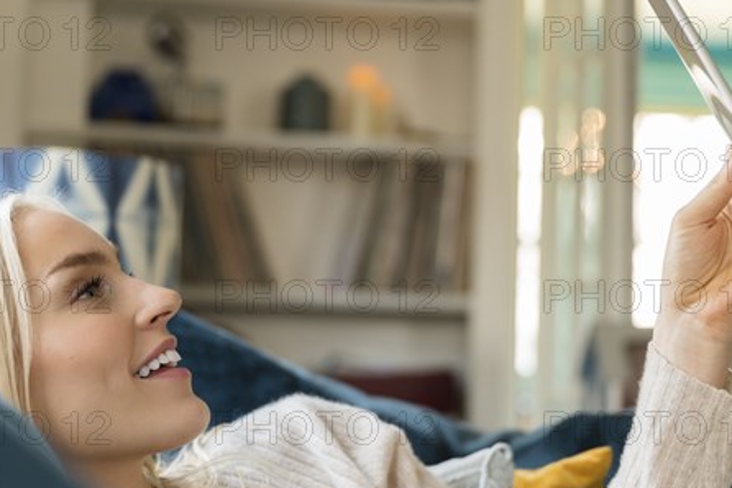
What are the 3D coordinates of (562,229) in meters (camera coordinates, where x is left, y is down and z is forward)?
(-0.51, -0.04, 3.98)

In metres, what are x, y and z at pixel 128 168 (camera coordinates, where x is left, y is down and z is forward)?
(0.35, -0.11, 2.27)

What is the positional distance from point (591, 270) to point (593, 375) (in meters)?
0.60

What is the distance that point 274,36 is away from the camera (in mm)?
3918

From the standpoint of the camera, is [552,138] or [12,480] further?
[552,138]

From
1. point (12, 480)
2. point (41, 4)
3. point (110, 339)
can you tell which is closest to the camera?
point (12, 480)

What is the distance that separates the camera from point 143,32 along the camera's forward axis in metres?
3.90

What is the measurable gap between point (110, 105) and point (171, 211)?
142 centimetres

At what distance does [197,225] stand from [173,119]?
0.28 m

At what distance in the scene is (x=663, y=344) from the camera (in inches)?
48.9

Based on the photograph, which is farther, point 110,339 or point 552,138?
point 552,138

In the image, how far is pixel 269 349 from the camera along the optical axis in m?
3.88

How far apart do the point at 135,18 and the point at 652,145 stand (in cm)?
134

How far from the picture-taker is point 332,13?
12.7 feet

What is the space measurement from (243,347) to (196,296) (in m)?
2.04

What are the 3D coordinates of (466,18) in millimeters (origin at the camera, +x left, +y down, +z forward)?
(-259, -577, 3895)

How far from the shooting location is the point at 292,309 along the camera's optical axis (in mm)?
3820

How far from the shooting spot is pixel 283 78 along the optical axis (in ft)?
13.0

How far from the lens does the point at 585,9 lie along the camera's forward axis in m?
3.85

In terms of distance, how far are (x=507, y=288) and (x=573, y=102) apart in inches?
20.0

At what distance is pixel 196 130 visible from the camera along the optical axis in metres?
3.75

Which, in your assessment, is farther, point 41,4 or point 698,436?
point 41,4

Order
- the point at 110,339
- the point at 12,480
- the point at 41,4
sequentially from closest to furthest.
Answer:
the point at 12,480 < the point at 110,339 < the point at 41,4
